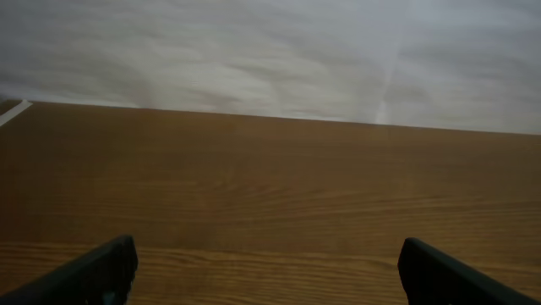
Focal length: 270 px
Operator: At what distance from the camera does pixel (185, 241) appear in mm? Digits only.
Robot: 312
Operator: is the camera less than 1000 millimeters away from the pale wall located at (270, 51)
Yes or no?
Robot: Yes.
Operator: Would pixel (289, 241) be more than 230 millimeters from the camera in this shot? Yes or no?
Robot: Yes.
Operator: Say the depth of pixel (164, 74). [mm] Digits only.
Robot: 591
Operator: Tell me how far into the scene pixel (42, 213) sits, measured from the camera. [mm] Digits only.
Robot: 334
Operator: Please report the distance between the lens and pixel (405, 92). [mm] Digits only.
Robot: 605
Operator: How far back from the lens is pixel (454, 97) in mm? Digits only.
Robot: 610
